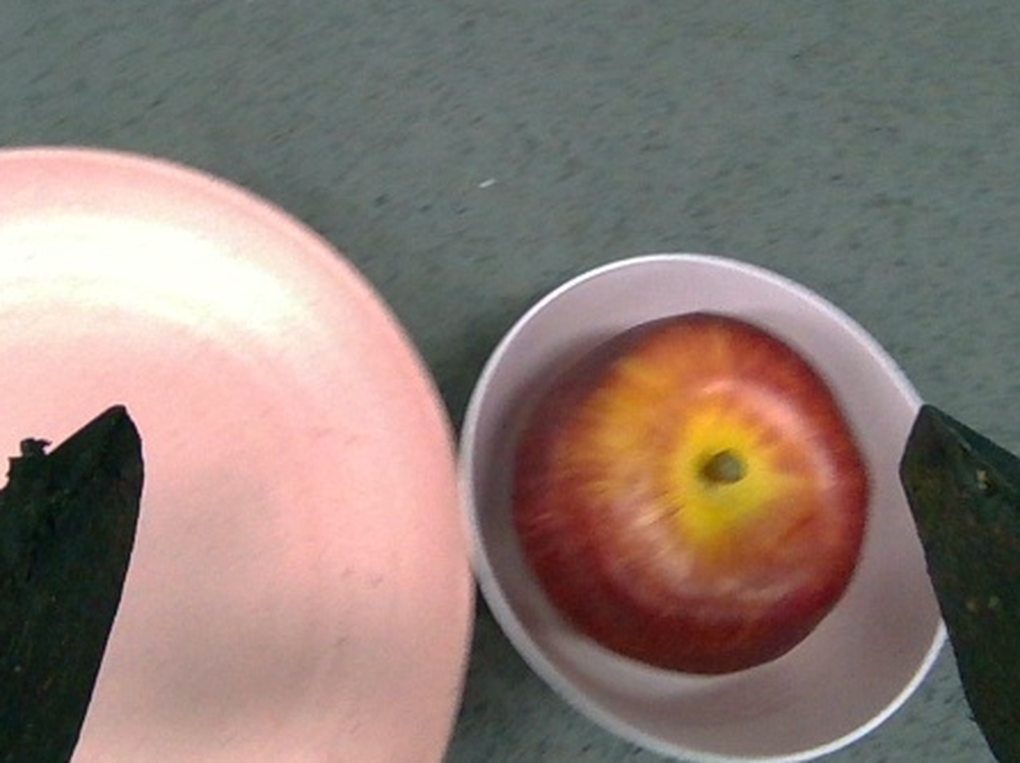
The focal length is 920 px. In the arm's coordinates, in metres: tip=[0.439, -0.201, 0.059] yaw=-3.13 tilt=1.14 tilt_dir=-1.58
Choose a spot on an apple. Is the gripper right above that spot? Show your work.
Apple: at (691, 476)
Where the gripper would land: (423, 687)
Gap right in the picture ~ 0.052 m
Gap up in the picture ~ 0.033 m
Picture right, in the arm's axes = (cos(yaw), sin(yaw)) = (cos(-3.13), sin(-3.13)) = (-1.000, -0.012)
Picture up, in the arm's axes = (-sin(yaw), cos(yaw)) = (0.012, -1.000)
Move = gap right * picture right + gap up * picture up = 0.052 * (-1.000, -0.012) + 0.033 * (0.012, -1.000) = (-0.052, -0.034) m
Target = tip + move = (0.439, -0.201) + (-0.052, -0.034) = (0.387, -0.235) m
Distance to move = sqrt((-0.052)**2 + (-0.034)**2) = 0.062 m
Lined up (within 0.02 m)? 0.062 >= 0.02, so no
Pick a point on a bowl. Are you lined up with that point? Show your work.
Bowl: at (799, 707)
Where the gripper would land: (423, 687)
Gap right in the picture ~ 0.086 m
Gap up in the picture ~ -0.004 m
Picture right, in the arm's axes = (cos(yaw), sin(yaw)) = (cos(-3.13), sin(-3.13)) = (-1.000, -0.012)
Picture up, in the arm's axes = (-sin(yaw), cos(yaw)) = (0.012, -1.000)
Move = gap right * picture right + gap up * picture up = 0.086 * (-1.000, -0.012) + (-0.004) * (0.012, -1.000) = (-0.086, 0.003) m
Target = tip + move = (0.439, -0.201) + (-0.086, 0.003) = (0.353, -0.198) m
Distance to move = sqrt((-0.086)**2 + 0.003**2) = 0.086 m
Lined up (within 0.02 m)? 0.086 >= 0.02, so no
